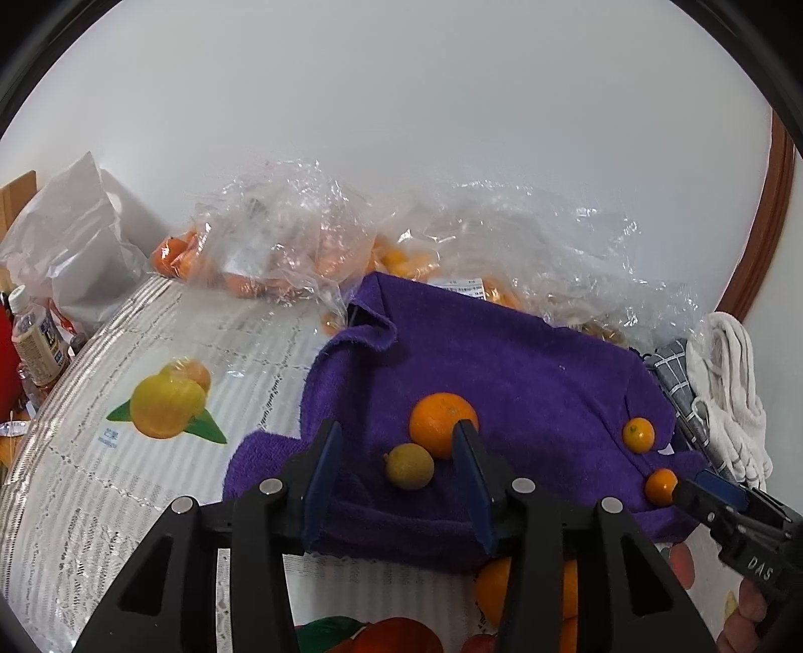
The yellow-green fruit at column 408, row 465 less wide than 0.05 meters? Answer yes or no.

yes

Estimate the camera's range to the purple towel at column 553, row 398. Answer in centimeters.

Approximately 24 centimeters.

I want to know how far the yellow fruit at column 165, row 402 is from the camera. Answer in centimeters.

I'd say 15 centimeters.

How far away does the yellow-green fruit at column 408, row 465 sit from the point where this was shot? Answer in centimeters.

The depth is 14 centimeters.

